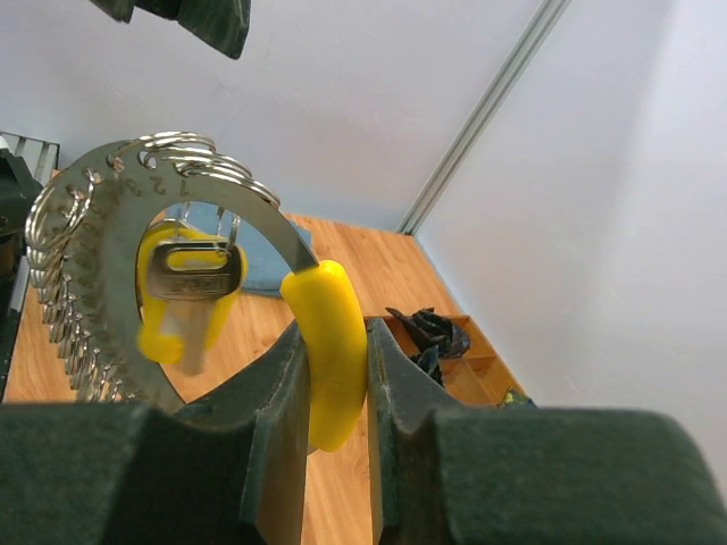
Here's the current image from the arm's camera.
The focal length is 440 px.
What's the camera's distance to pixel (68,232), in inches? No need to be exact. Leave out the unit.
4
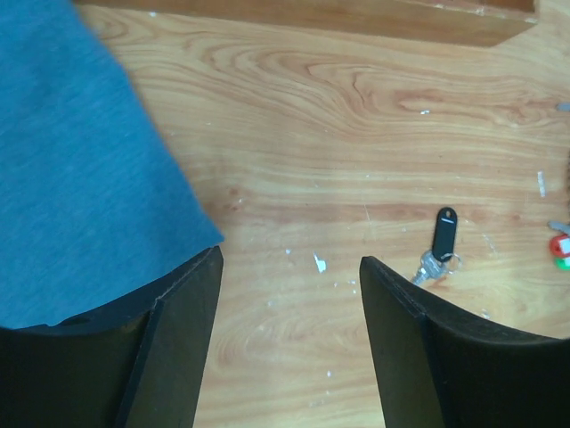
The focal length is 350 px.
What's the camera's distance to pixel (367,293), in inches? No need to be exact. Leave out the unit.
5
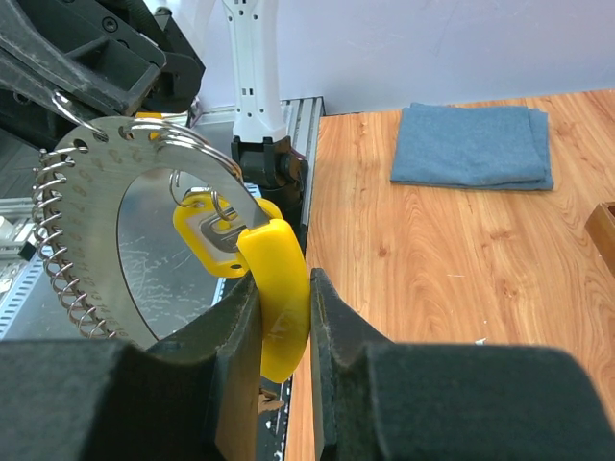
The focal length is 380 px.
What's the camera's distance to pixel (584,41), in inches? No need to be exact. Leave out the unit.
27
